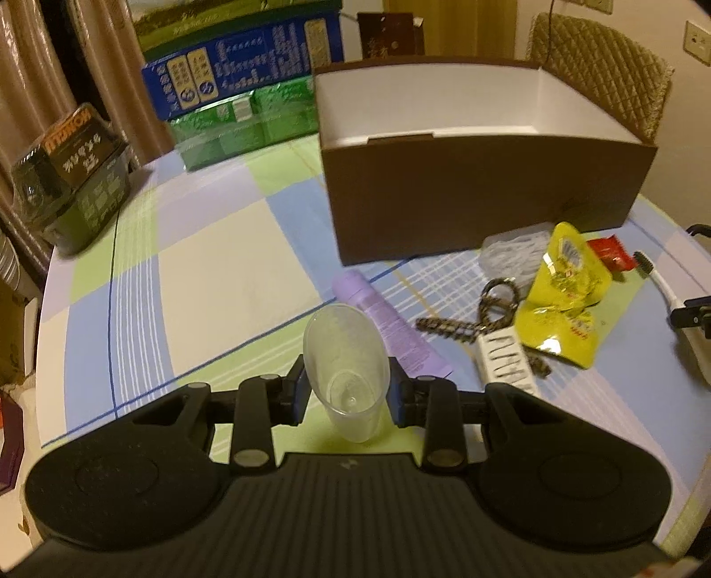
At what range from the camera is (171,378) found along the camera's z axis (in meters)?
0.248

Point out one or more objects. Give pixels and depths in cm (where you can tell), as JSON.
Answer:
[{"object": "dark wrapped package", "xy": [76, 178], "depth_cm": 31.6}, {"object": "patterned hair clip", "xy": [449, 329], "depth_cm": 24.1}, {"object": "purple tube", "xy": [391, 325], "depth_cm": 24.1}, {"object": "crumpled clear bag", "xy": [511, 254]}, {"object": "clear plastic cup", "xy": [347, 356]}]

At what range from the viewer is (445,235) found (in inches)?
11.17

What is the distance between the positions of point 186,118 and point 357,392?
1.460 ft

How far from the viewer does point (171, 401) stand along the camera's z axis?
82 mm

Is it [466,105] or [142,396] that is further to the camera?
[466,105]

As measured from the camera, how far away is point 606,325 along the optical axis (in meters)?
0.228

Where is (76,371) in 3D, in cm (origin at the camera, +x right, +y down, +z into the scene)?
(-29.1, 9.4, 25.5)

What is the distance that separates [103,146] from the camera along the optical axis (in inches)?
14.02

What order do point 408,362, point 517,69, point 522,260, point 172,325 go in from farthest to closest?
point 517,69 > point 172,325 > point 522,260 > point 408,362

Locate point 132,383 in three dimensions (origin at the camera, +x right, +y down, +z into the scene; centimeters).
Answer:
(-19.9, 9.2, 24.6)

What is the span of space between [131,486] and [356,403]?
103 millimetres

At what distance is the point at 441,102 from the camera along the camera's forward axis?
414 millimetres

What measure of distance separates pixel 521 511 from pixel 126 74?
1510 mm

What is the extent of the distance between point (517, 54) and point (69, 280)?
1.244 m

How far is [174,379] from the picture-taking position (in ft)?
0.812

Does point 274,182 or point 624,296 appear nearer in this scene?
point 624,296

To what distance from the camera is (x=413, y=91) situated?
399mm
